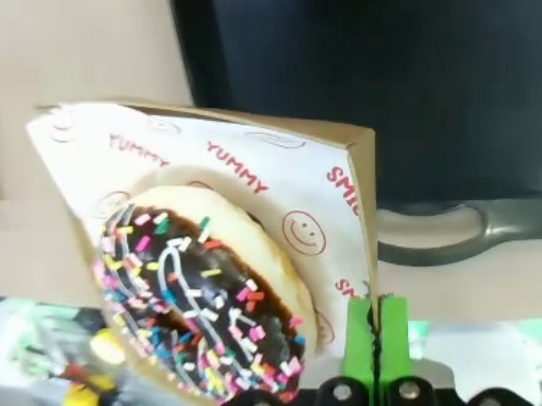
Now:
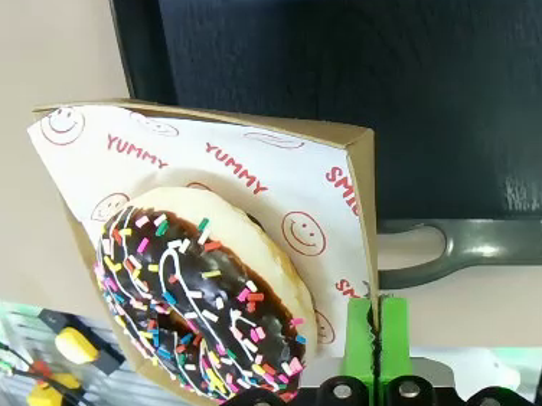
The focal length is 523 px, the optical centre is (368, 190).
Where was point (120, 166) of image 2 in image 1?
moved
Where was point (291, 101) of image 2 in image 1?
[341, 98]
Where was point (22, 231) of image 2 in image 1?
[71, 232]
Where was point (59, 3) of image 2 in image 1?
[113, 13]
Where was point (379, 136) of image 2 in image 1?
[421, 126]
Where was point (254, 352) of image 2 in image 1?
moved
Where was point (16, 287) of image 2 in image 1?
[62, 288]
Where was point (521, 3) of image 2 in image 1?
out of view
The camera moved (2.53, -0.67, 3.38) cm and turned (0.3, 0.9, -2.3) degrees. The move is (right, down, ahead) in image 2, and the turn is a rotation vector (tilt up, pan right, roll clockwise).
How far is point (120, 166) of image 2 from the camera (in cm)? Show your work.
Match in image 1: it moved, so can't triangulate
Estimated depth: about 15.9 cm
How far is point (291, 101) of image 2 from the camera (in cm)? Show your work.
Match in image 1: (341, 98)
Lens distortion: small
Without the rotation = (341, 98) rotated by (-0.3, -0.9, 2.3) degrees = (336, 100)
Shift in x = 336 - 291 = 45 px
Pixels from centre = 336 - 368 = -32 px
Depth = (focal length * move right - pixels from centre * move ahead) / shift = (523 * 2.53 - (-32) * 3.38) / 45 = (1323.19 - (-108.16)) / 45 = 1431.35 / 45 = 31.8 cm
